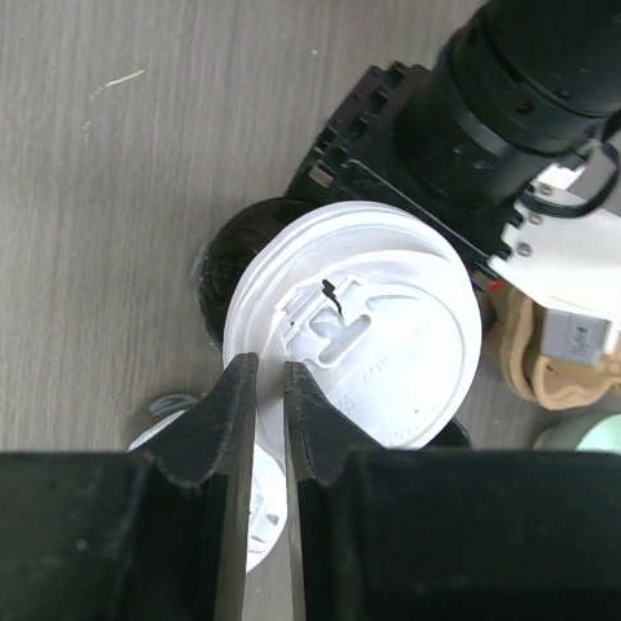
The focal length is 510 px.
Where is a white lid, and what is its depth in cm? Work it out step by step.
Pixel: (392, 361)
Edge pixels: (224, 342), (478, 313)
Span in pixels = sqrt((478 - 224)**2 + (342 - 313)**2) = 256 px
Physical span ~ 8.1 cm
Depth = focal length * physical span / span in pixels = 510 * 8.1 / 256 = 16.1 cm
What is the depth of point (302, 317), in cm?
14.9
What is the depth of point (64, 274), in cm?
29.7
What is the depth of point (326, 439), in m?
0.09
